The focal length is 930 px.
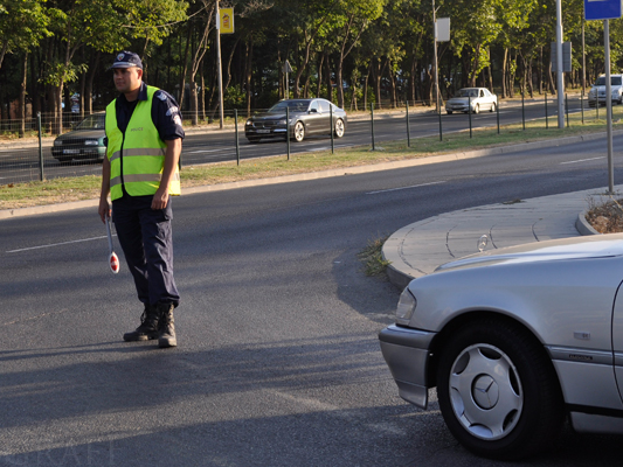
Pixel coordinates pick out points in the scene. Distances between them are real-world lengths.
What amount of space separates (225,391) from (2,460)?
4.83ft

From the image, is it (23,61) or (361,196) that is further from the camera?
(23,61)

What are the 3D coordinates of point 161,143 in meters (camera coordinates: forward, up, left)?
(6.42, 0.62, 1.03)

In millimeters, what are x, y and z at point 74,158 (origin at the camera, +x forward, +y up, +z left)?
(24701, 2005, 6308)

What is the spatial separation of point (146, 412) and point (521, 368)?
6.94 ft

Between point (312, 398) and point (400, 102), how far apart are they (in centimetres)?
7282

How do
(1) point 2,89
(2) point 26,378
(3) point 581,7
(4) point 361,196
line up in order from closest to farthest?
1. (2) point 26,378
2. (4) point 361,196
3. (1) point 2,89
4. (3) point 581,7

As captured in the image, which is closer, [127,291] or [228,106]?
[127,291]

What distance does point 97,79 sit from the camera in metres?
65.4

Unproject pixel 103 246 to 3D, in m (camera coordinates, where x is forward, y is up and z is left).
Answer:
(11.75, -0.17, 2.63)

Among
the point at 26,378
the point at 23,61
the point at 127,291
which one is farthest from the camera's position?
the point at 23,61

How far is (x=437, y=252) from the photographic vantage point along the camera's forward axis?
9.65 m

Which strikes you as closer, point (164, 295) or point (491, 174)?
point (164, 295)

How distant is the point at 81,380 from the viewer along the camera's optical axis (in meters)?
5.79

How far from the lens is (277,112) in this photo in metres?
33.2

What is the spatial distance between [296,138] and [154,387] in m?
27.5

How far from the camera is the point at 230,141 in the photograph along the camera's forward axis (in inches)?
1364

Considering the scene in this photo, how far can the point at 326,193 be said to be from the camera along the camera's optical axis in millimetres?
17637

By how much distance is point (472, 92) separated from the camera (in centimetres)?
5700

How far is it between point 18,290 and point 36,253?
2.45 m

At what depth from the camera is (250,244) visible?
11634 mm

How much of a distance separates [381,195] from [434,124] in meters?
27.0

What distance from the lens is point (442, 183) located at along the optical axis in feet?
60.5
